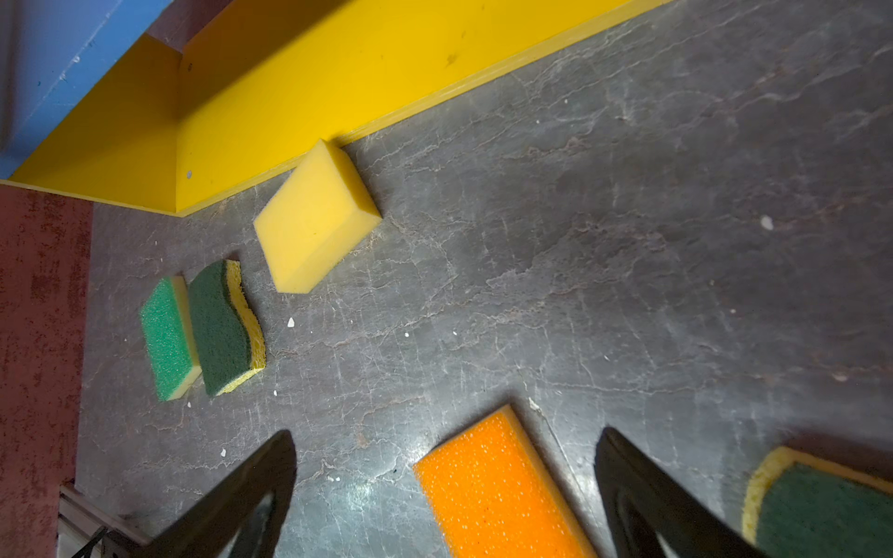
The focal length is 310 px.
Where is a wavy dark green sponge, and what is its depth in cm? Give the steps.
Location: (224, 322)
Edge pixels: (213, 263), (238, 384)
Size in the image = sqrt((238 - 213)^2 + (384 - 263)^2) = 124 px
Real size: about 11.5 cm
Distance from the camera = focal length * real size / size in the image = 310 * 11.5 / 124 = 28.8 cm
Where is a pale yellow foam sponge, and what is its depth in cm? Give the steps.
Location: (317, 217)
Edge pixels: (267, 261), (357, 173)
Size in the image = sqrt((357 - 267)^2 + (261 - 173)^2) = 126 px
Real size: about 10.1 cm
Distance from the camera = focal length * real size / size in the image = 310 * 10.1 / 126 = 24.8 cm
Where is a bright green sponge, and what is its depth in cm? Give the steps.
Location: (165, 322)
Edge pixels: (159, 282), (180, 396)
Size in the image = sqrt((180 - 159)^2 + (396 - 282)^2) = 116 px
Real size: about 12.4 cm
Distance from the camera = focal length * real size / size in the image = 310 * 12.4 / 116 = 33.1 cm
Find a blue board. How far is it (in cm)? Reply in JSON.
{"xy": [97, 28], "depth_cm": 14.8}
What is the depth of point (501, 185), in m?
0.203
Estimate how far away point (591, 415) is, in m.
0.171
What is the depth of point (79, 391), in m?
0.550
